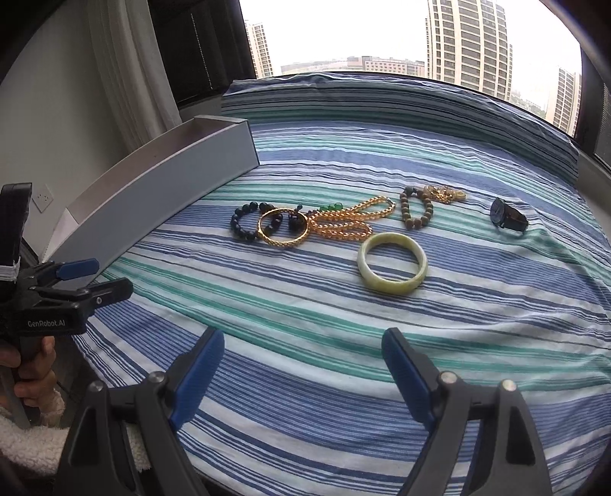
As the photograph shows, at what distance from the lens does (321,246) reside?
277mm

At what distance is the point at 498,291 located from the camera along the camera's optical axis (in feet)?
0.646

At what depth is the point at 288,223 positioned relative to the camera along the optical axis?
310mm

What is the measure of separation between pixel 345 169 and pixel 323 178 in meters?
0.049

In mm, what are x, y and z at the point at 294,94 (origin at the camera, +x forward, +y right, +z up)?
(562, -22, 496)

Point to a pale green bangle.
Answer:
(392, 263)

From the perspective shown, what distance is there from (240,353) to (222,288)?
0.275ft

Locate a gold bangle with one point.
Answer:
[283,229]

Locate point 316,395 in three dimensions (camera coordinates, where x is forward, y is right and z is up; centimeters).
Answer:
(17.3, 1.1, -11.0)

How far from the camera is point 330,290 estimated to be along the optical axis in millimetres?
237

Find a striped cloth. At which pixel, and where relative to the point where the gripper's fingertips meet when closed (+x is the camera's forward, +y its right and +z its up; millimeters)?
[344, 382], offset (48, 34, -63)

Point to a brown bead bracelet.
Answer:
[416, 210]

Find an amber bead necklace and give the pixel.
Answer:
(344, 225)

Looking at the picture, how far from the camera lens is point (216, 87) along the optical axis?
73.6 cm

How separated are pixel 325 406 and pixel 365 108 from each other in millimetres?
667

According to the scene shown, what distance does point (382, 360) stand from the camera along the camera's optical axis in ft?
0.600

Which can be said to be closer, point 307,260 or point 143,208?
point 307,260

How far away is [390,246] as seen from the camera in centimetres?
26.3

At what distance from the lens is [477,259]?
23.0 centimetres

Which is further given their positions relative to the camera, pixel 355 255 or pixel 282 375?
pixel 355 255

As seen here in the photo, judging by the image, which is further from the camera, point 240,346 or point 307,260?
point 307,260

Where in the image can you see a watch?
(510, 219)

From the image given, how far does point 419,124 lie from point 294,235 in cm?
50.8
